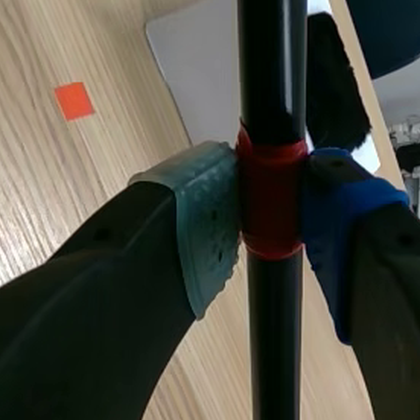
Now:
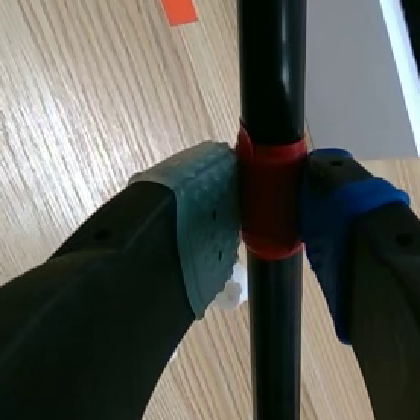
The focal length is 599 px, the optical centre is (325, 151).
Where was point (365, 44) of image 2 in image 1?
hidden
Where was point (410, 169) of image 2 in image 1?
hidden
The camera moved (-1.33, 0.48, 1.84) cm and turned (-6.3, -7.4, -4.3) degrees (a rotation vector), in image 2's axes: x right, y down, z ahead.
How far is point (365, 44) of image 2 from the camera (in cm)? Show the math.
Same point in image 1: hidden, so can't triangulate
Estimated depth: about 35.0 cm
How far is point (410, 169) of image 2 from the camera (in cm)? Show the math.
Same point in image 1: hidden, so can't triangulate
Estimated depth: about 50.7 cm
